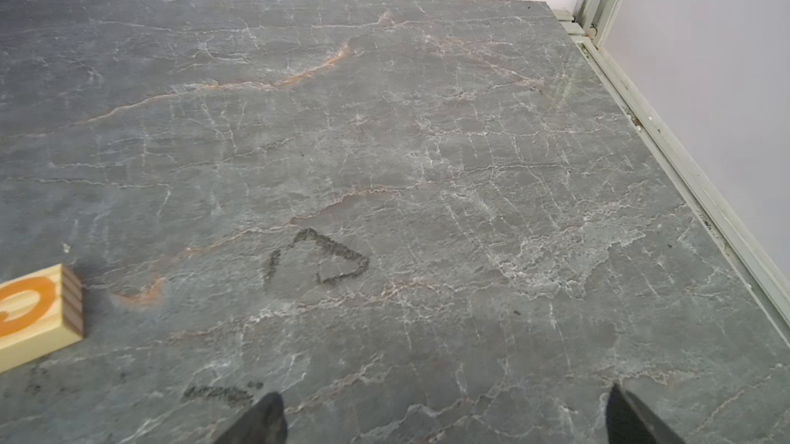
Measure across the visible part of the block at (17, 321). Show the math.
Real size ~ 3.1 cm
Edge pixels: (4, 283), (30, 360)
Apparent size = sqrt((30 - 4)**2 + (360 - 283)**2) = 81 px
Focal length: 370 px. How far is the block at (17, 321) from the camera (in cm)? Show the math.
Depth = focal length * real size / apparent size = 370 * 3.1 / 81 = 14.2 cm
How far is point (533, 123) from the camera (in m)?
0.280
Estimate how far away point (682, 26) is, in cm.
34.8
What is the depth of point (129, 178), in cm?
20.5
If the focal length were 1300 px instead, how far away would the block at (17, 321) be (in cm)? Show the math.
Depth = focal length * real size / apparent size = 1300 * 3.1 / 81 = 49.8 cm
